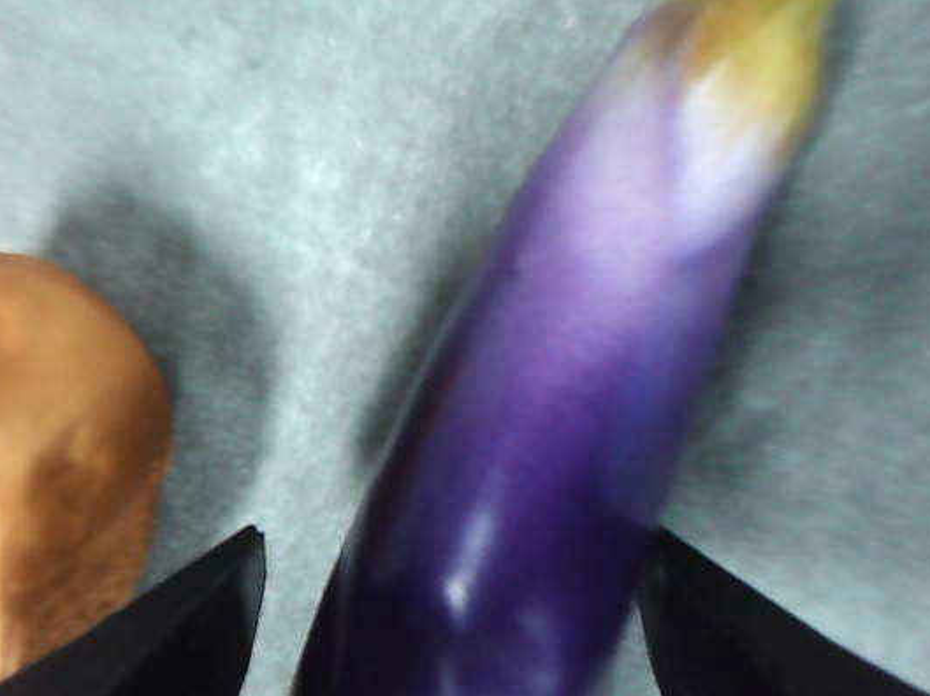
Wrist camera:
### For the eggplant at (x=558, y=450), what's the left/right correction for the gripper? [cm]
1.2 centimetres to the right

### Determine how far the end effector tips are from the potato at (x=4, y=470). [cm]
~6.4 centimetres

